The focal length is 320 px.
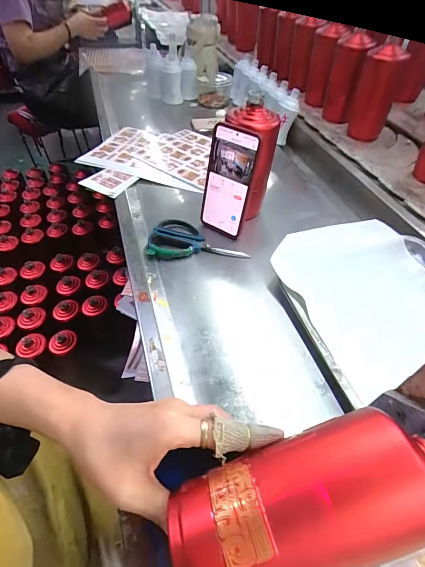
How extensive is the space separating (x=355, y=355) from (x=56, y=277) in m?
0.95

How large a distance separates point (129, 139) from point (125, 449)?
2.345 feet

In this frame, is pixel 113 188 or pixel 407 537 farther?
pixel 113 188

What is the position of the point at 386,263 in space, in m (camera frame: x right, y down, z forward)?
(0.283, -0.033, 0.517)

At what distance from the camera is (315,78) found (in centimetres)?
97.4

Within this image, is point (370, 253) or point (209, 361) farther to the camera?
point (370, 253)

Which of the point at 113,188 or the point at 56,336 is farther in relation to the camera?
the point at 56,336

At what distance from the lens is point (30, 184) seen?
136.7 centimetres

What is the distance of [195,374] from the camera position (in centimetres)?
37.9

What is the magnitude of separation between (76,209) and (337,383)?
3.989ft

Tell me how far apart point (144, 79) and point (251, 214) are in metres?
0.88

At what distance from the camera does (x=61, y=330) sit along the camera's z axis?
2.974 ft

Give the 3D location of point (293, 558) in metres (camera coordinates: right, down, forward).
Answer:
(0.049, 0.168, 0.194)

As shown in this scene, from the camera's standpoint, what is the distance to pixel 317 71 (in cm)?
95.3

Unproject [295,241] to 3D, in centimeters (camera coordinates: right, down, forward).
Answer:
(13.2, -6.6, 50.1)

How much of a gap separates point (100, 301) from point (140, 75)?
833mm

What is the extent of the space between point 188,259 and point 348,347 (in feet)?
1.10

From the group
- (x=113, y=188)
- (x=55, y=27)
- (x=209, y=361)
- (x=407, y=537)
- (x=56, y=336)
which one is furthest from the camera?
(x=55, y=27)

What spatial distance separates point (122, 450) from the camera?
0.772 ft

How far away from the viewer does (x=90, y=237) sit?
3.917 feet

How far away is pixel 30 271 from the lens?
3.484 ft

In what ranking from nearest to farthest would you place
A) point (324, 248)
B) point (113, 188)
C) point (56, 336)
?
1. point (324, 248)
2. point (113, 188)
3. point (56, 336)

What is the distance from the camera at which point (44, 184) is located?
136.6cm
